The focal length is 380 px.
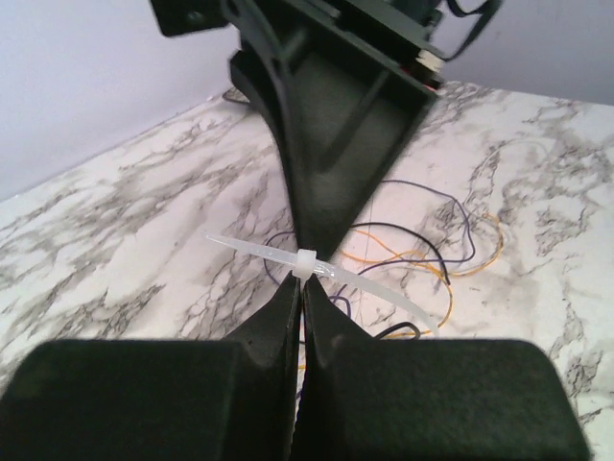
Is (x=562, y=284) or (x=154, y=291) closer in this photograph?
(x=562, y=284)

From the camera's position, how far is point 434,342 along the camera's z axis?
0.034 meters

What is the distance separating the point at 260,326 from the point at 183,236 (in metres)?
0.337

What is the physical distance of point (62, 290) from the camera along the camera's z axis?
0.364 meters

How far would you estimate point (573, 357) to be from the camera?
0.849 ft

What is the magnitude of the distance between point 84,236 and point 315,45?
1.243ft

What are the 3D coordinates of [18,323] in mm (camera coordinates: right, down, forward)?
(-263, 83, 339)

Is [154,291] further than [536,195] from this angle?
No

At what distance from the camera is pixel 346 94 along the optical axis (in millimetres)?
159

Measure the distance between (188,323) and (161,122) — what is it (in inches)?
17.94

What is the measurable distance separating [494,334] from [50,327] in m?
0.372

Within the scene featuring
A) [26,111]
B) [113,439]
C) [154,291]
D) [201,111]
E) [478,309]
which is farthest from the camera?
[201,111]

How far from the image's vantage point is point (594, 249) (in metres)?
0.328

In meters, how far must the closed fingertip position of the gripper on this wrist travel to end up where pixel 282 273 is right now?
0.201

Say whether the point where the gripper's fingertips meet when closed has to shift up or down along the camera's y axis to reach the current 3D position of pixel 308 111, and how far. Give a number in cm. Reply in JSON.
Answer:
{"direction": "up", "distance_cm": 6.8}

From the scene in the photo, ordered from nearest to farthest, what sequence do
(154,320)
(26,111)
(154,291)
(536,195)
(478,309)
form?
(478,309), (154,320), (154,291), (536,195), (26,111)

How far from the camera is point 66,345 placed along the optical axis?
3.4 cm

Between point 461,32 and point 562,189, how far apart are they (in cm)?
40.0

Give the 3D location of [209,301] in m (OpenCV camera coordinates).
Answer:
(-0.086, 0.061, 0.334)

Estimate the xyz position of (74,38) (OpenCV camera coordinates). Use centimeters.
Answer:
(-33.9, -28.1, 54.1)

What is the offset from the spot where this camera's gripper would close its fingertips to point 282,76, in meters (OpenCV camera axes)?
(-0.003, -0.080, 0.001)

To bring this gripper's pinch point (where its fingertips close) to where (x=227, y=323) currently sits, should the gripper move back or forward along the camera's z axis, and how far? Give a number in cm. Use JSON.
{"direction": "forward", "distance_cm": 16.4}

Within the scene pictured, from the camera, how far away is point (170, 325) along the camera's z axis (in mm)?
319

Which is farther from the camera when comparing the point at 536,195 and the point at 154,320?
the point at 536,195

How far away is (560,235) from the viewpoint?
34.4 centimetres

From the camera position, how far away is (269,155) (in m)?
0.515

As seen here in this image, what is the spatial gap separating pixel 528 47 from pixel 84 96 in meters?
0.711
